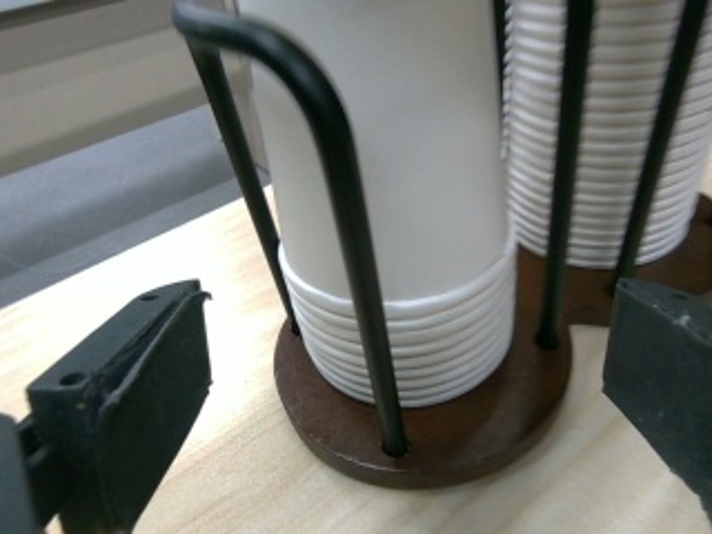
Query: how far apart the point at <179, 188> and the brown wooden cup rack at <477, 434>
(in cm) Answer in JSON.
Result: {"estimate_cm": 171.9}
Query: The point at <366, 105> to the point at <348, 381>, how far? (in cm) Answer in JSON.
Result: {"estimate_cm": 8.8}
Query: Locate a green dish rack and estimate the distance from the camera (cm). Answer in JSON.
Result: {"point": null, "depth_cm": null}
